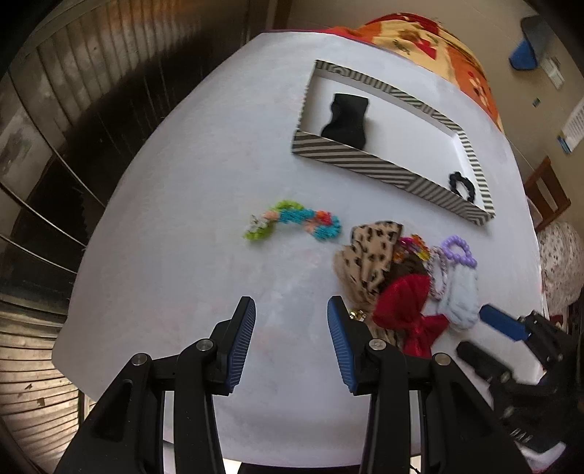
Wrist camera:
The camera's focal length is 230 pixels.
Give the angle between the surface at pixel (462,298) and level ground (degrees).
16 degrees.
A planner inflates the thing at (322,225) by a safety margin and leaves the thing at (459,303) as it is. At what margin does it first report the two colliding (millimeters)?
129 mm.
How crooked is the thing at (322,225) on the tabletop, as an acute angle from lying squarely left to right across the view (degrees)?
5 degrees.
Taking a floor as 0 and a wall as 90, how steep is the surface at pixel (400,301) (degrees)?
15 degrees.
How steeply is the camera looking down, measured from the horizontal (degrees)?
67 degrees.
